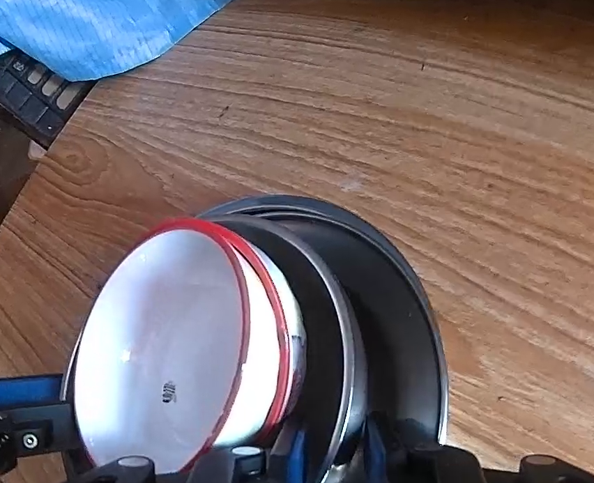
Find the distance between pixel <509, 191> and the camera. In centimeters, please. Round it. Close to 21 cm.
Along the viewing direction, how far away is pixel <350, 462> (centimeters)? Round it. 12 cm from the camera.
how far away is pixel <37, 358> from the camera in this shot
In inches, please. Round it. Depth: 12 in.
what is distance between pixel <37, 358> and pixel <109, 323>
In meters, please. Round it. The distance is about 0.17 m.
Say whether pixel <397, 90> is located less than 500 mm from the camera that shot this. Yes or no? Yes
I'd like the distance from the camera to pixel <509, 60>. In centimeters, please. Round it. Its depth is about 24 cm.
